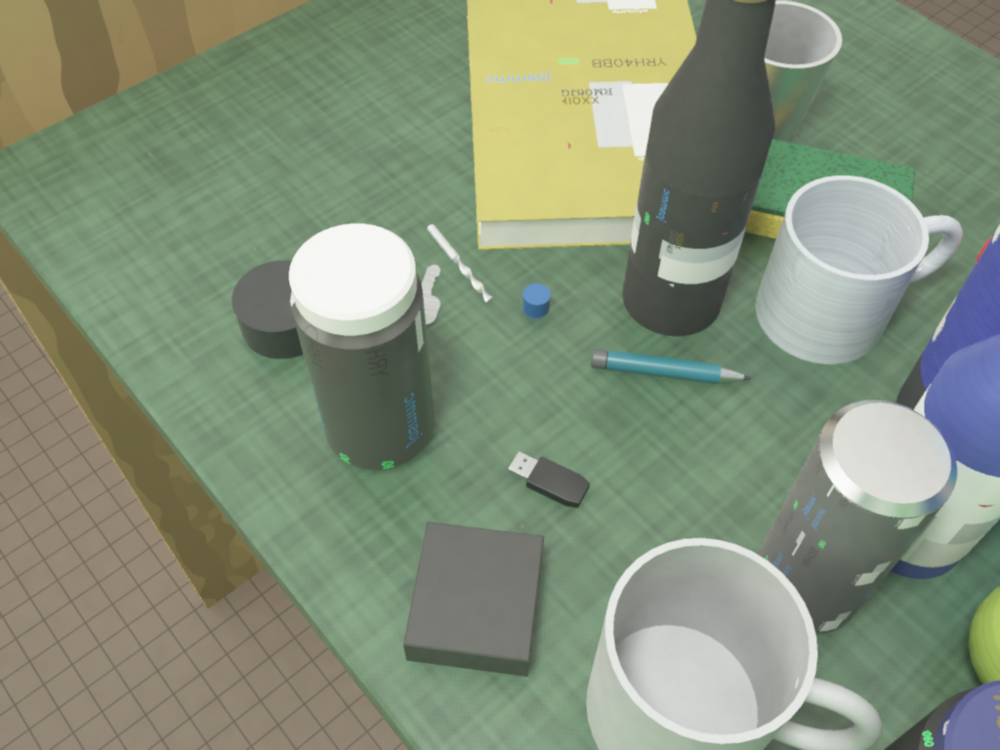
the can at (858, 506) distance from viewpoint (cm): 38.2
the mug at (713, 658) depth (from camera) (cm): 47.6
the point at (777, 158) vs the jar at (364, 343) nearer camera: jar at (364, 343)
